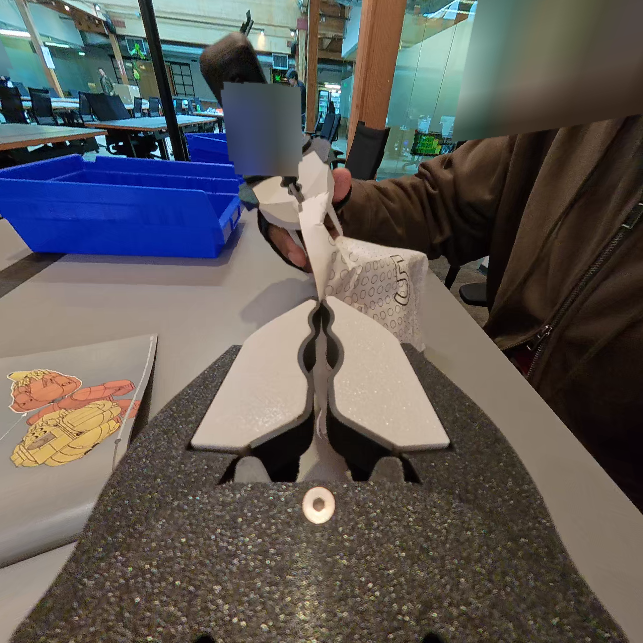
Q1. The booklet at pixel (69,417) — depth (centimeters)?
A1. Around 18.5 centimetres

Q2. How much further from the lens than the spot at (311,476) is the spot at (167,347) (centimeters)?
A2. Around 8.6 centimetres

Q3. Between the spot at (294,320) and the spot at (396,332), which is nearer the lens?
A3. The spot at (294,320)

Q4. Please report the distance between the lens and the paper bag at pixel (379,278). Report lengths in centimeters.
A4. Around 15.7 centimetres

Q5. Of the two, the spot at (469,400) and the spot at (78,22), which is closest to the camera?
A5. The spot at (469,400)

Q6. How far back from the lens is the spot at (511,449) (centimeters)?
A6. Around 6.3 centimetres

